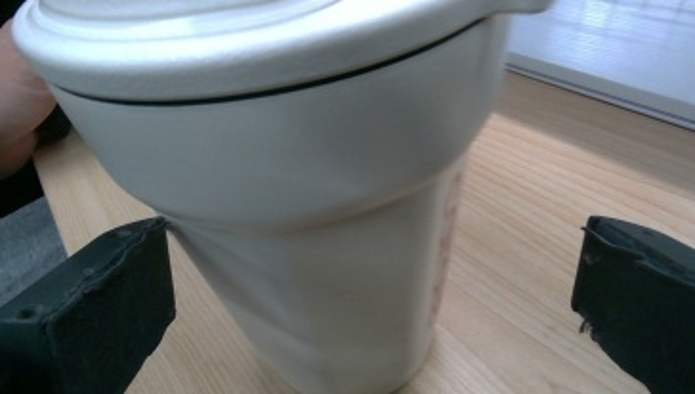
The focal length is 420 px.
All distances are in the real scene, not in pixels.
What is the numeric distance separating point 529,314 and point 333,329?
101 mm

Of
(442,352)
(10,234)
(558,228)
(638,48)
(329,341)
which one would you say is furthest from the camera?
(10,234)

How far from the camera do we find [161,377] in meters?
0.170

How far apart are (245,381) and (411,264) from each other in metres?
0.106

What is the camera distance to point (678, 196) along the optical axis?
20.8cm

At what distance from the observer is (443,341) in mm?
168

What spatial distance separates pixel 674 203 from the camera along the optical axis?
8.07 inches

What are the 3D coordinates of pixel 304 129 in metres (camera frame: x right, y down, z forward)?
(-0.006, -0.009, 0.056)

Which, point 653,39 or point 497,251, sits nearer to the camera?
point 497,251

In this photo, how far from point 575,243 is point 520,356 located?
66 mm

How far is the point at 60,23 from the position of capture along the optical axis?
5.9 cm

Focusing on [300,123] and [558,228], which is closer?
[300,123]

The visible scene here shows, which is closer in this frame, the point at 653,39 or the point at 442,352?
the point at 442,352

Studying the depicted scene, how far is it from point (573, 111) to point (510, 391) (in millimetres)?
193

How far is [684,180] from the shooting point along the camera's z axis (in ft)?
0.706

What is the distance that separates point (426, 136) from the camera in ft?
0.211

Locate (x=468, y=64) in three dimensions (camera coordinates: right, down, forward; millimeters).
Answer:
(18, -19, 61)

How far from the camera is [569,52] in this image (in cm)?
31.6

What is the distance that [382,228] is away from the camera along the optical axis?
0.081m

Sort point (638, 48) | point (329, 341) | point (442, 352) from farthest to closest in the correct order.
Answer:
point (638, 48) → point (442, 352) → point (329, 341)

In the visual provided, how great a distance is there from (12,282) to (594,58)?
4.400ft

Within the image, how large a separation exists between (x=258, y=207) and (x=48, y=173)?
1.030 ft

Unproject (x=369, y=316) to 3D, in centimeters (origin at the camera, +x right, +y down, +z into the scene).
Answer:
(0.6, 3.1, 10.8)
